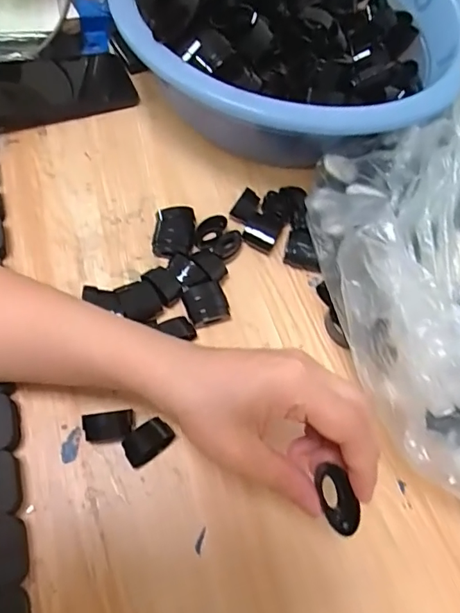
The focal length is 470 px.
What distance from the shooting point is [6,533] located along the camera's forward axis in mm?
283

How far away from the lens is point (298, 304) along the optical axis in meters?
0.409

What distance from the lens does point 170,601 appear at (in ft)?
0.968

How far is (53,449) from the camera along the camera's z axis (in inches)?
12.63

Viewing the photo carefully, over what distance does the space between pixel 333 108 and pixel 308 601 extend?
1.092ft

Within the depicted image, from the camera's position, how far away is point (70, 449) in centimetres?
32.4

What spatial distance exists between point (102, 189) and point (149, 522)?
0.918ft

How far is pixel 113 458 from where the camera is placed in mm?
323

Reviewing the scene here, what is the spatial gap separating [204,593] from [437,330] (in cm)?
20.8

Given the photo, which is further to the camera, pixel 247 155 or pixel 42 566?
pixel 247 155

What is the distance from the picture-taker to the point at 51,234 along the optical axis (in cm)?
38.8

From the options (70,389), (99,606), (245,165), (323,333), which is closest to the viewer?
(99,606)

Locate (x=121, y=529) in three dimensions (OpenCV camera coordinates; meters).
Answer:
(-0.070, 0.141, 0.308)

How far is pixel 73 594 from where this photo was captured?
0.289m

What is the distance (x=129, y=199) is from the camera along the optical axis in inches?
16.69

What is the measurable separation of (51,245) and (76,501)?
0.199 m

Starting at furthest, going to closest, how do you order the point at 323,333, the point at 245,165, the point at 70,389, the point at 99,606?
the point at 245,165 → the point at 323,333 → the point at 70,389 → the point at 99,606

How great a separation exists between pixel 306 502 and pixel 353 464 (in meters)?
0.035

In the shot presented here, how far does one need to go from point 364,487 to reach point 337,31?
0.364 m

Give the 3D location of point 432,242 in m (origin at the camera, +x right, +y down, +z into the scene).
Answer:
(0.131, -0.043, 0.308)

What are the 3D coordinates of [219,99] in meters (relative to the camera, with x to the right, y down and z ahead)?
(-0.008, -0.158, 0.342)

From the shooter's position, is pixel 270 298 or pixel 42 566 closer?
pixel 42 566
